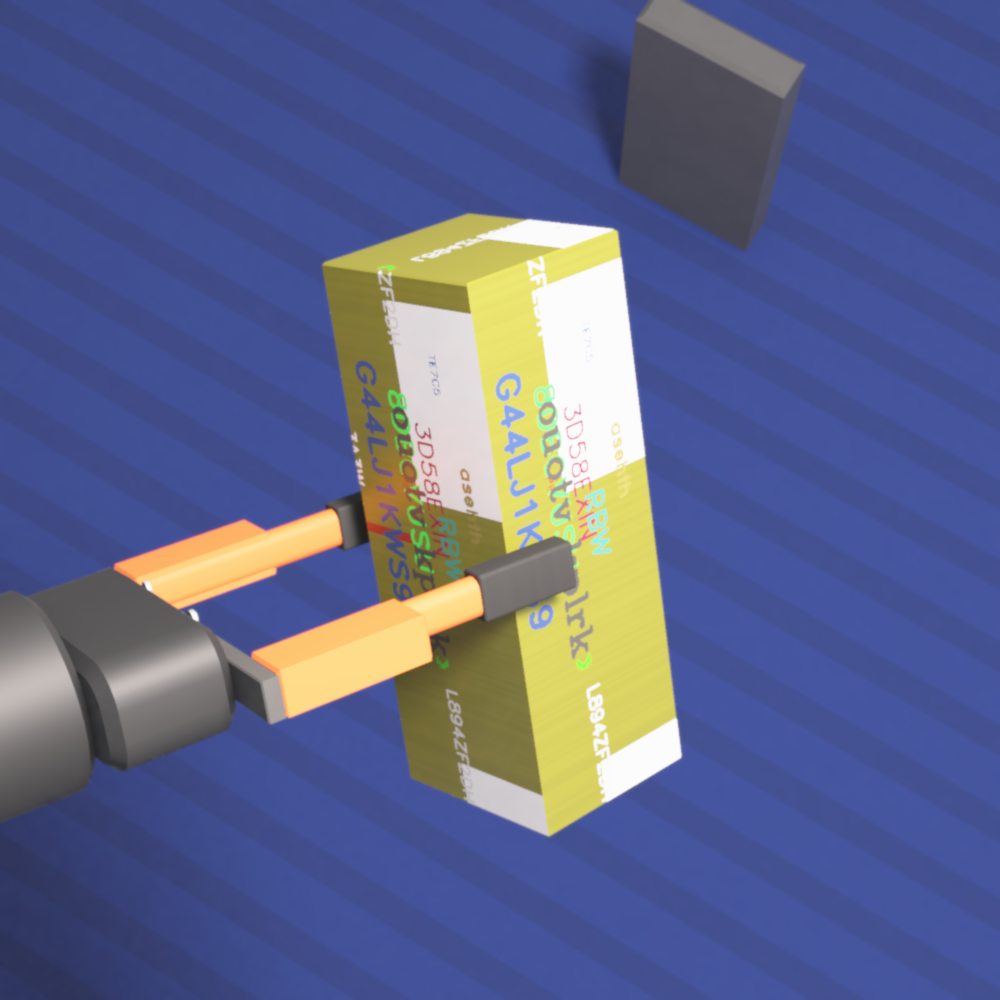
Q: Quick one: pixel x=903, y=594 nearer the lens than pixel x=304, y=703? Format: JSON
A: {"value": false}
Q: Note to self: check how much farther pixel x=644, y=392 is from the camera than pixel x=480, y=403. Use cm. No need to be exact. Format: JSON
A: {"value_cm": 106}
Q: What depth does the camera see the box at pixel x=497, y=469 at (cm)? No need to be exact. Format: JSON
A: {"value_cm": 64}
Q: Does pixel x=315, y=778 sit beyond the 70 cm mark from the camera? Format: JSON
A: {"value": true}
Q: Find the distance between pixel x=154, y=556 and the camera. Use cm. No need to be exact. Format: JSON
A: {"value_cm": 69}
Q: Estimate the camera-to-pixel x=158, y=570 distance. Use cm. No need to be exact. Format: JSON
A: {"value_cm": 68}
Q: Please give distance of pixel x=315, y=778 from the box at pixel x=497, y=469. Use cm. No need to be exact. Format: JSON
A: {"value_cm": 100}
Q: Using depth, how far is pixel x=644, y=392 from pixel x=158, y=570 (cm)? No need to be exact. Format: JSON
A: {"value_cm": 105}
